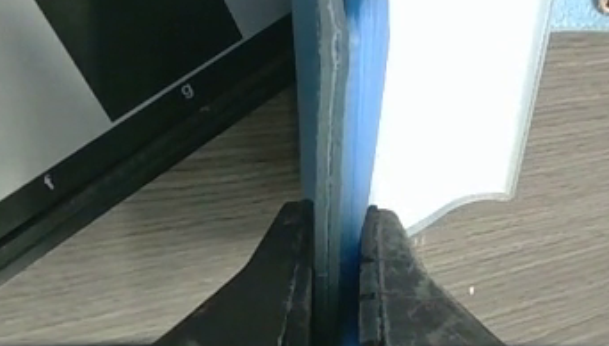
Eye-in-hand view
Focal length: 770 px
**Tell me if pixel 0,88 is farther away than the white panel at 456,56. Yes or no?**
no

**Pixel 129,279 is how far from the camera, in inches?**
8.0 inches

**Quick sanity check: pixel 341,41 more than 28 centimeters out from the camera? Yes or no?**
no

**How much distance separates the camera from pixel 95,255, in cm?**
19.6 centimeters

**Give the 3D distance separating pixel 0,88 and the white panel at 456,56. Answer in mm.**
105 millimeters

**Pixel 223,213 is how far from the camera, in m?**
0.211 meters

